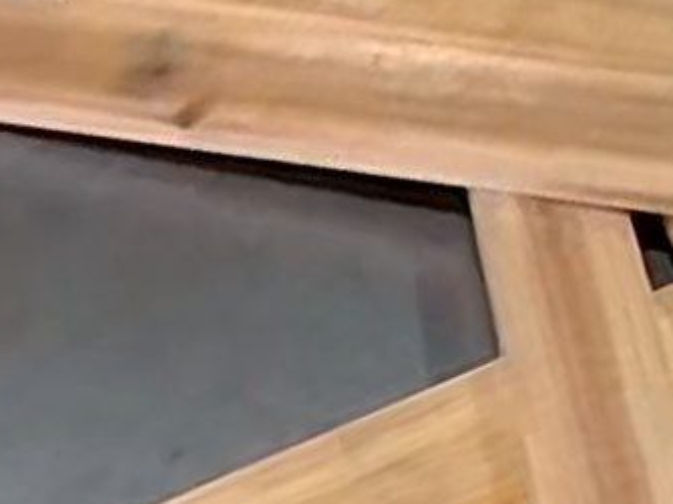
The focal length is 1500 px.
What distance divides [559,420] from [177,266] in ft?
0.52

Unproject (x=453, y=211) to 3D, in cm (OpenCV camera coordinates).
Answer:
(4.6, -1.6, 59.2)

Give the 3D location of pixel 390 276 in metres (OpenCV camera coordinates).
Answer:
(0.021, 0.009, 0.581)

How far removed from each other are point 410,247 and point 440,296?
0.02m

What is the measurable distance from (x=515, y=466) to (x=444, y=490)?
2.6cm

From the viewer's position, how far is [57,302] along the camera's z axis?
1.864 ft

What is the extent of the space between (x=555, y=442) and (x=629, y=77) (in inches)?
6.09

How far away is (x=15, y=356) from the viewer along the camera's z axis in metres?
0.56

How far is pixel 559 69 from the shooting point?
59.0 centimetres

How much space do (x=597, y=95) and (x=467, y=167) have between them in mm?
59

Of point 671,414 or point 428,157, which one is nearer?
point 671,414

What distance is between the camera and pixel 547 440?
525 mm

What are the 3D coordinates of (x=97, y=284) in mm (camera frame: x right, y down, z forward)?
(-90, 12, 571)

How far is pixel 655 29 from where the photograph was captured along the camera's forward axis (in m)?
0.61

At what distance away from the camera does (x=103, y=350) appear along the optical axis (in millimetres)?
561

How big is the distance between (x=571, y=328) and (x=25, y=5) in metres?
0.26

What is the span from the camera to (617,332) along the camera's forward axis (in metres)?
0.55

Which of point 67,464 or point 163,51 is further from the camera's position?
point 163,51

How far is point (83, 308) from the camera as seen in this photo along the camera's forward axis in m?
0.57

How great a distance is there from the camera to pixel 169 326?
0.57m
